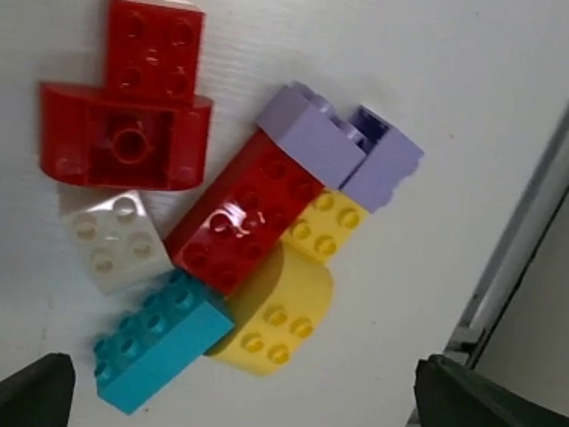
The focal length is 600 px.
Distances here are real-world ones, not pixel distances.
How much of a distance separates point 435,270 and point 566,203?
10.6 centimetres

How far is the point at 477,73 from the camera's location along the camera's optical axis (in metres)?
0.264

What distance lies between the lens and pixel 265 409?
31.3 cm

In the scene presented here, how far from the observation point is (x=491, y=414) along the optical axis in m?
0.100

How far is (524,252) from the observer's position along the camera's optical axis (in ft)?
1.122

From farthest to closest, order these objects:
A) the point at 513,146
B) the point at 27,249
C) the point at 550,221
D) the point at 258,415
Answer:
the point at 550,221 → the point at 258,415 → the point at 513,146 → the point at 27,249

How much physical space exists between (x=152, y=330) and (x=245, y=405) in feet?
0.306

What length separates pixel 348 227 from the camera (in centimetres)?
26.1

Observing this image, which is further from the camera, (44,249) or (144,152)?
(44,249)

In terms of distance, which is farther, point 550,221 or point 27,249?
point 550,221

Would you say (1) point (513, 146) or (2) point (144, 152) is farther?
(1) point (513, 146)

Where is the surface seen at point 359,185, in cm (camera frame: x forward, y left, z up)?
(23.3, -2.8, 1.0)

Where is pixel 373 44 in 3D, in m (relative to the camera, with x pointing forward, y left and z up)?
(0.245, -0.035, 0.066)

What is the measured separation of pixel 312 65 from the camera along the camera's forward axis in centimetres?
24.1

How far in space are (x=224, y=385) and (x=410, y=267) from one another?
11.2cm

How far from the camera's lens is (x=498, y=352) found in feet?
1.232

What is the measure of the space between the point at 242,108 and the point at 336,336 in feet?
0.432

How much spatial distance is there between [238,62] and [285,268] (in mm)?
82

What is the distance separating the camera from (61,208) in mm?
226

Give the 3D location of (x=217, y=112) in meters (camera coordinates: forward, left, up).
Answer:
(0.236, 0.027, 0.039)

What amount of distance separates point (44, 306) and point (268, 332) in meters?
0.097

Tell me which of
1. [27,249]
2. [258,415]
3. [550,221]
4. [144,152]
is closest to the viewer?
[144,152]

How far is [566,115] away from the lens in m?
0.291
